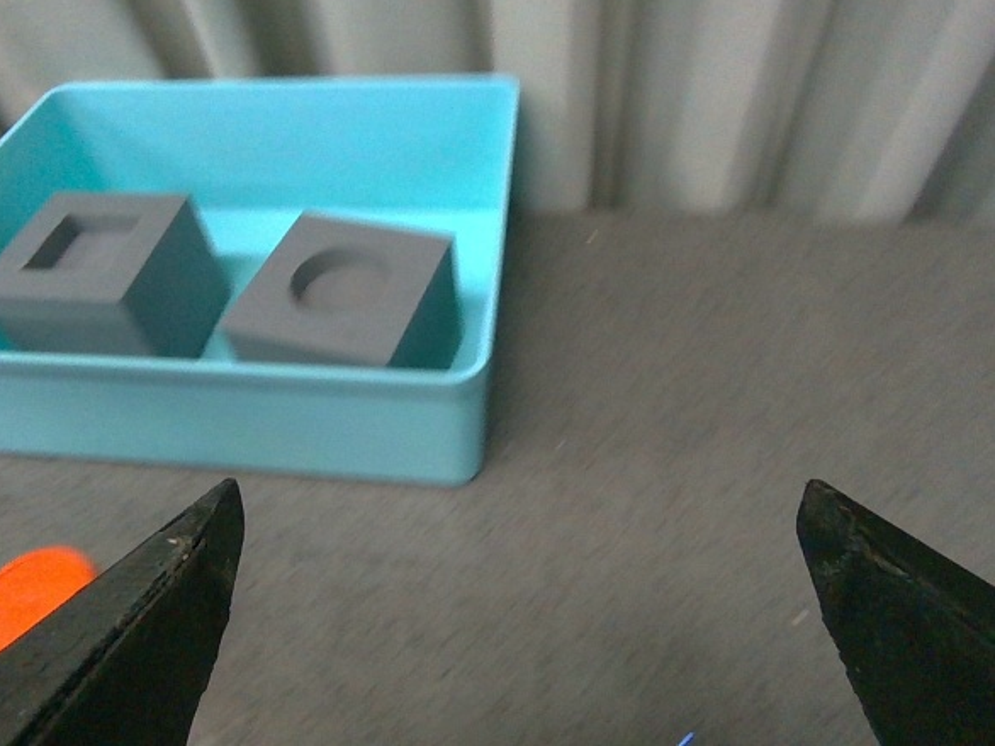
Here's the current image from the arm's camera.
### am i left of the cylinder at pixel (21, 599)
No

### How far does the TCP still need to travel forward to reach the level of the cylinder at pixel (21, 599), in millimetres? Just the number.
86

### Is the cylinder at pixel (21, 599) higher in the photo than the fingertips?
No

